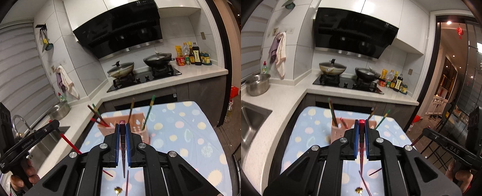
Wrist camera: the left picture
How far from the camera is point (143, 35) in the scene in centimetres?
95.4

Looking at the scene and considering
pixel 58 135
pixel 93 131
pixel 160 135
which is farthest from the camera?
pixel 58 135

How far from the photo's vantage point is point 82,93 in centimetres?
94.8

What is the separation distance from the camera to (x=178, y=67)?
951 mm

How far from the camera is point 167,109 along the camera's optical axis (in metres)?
0.511

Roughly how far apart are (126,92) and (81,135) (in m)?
0.489

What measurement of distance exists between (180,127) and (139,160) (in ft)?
1.358

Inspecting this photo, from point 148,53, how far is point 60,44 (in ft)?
3.445

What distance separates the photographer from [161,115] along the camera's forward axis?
498 millimetres

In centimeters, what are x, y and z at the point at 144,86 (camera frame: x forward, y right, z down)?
(78.4, 19.4, -9.3)

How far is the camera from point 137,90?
798 millimetres

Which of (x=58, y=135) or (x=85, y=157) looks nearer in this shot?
(x=85, y=157)

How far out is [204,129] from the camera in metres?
0.294

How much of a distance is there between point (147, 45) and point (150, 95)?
72.4 cm

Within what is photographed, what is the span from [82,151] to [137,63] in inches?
46.42

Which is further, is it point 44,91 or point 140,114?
point 44,91

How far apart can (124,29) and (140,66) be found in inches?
21.61

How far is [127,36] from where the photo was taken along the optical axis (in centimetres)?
97.3

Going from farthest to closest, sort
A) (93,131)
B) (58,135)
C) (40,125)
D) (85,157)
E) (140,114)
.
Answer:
(40,125) > (58,135) > (93,131) > (140,114) > (85,157)

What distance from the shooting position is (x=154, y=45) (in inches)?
42.70

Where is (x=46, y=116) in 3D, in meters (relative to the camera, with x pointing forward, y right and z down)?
(0.866, -0.831, 0.198)

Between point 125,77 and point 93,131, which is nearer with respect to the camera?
point 93,131

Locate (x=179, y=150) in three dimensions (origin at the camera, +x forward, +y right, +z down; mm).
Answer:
(280, 221, 193)
